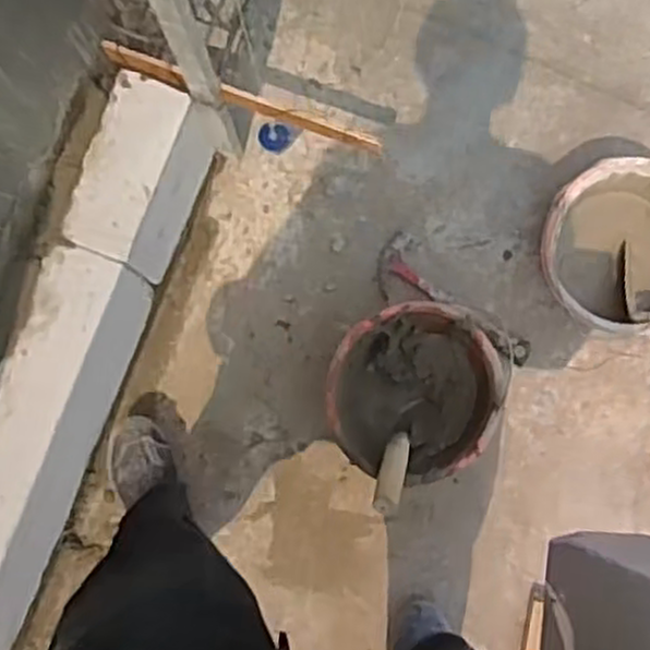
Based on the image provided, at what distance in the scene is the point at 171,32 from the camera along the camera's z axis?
1008 mm

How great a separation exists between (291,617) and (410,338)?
1.591 ft

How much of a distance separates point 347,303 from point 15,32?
24.14 inches

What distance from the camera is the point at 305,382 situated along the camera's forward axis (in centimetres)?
136.4

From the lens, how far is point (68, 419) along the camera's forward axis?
3.908 ft

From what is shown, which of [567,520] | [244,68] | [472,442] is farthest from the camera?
[244,68]

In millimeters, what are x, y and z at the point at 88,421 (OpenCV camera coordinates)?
(-344, 146, 1270)

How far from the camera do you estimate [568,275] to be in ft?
4.182

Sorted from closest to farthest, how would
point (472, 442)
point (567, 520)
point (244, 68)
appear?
1. point (472, 442)
2. point (567, 520)
3. point (244, 68)

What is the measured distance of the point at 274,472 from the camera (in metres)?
1.343

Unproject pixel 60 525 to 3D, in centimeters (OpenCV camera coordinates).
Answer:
(-39.3, 30.3, 128.2)

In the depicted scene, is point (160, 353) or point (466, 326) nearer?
point (466, 326)

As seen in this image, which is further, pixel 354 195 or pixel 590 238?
pixel 354 195

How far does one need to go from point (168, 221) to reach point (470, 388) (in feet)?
1.718

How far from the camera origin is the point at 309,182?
1.426 metres

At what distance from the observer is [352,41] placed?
1.446 meters

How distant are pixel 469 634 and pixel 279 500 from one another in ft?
1.221

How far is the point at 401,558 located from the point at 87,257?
0.649 m

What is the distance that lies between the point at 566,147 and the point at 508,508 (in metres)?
0.614

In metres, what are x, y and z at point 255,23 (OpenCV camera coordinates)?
(-0.109, -0.495, 1.461)

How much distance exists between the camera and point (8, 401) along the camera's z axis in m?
1.154

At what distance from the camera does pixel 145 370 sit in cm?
138.0

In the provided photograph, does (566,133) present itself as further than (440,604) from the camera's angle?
Yes
